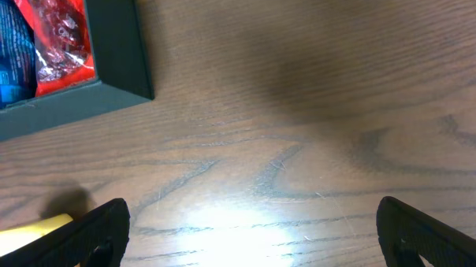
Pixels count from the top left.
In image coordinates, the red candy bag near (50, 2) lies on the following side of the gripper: left.
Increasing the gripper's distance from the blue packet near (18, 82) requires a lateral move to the right.
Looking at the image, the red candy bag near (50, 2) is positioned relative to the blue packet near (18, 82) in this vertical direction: up.
